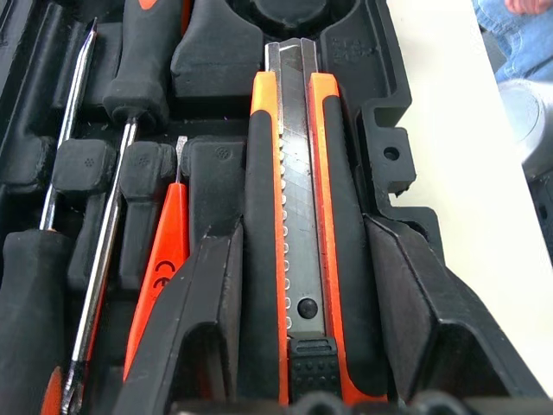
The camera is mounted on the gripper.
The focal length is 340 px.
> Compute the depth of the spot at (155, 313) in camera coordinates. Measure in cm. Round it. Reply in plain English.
Along the camera's viewing axis, the spot at (155, 313) is 6cm out.
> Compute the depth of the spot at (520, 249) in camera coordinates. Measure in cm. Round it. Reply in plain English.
Along the camera's viewing axis, the spot at (520, 249) is 12cm out.
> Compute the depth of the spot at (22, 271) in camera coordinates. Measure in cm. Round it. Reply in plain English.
Along the camera's viewing axis, the spot at (22, 271) is 9cm out.
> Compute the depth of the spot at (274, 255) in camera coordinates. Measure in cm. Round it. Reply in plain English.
Along the camera's viewing axis, the spot at (274, 255) is 8cm out.
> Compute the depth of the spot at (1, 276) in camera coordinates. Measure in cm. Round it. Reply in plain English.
Along the camera's viewing axis, the spot at (1, 276) is 10cm out.
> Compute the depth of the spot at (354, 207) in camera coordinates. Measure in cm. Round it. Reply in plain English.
Along the camera's viewing axis, the spot at (354, 207) is 9cm out.
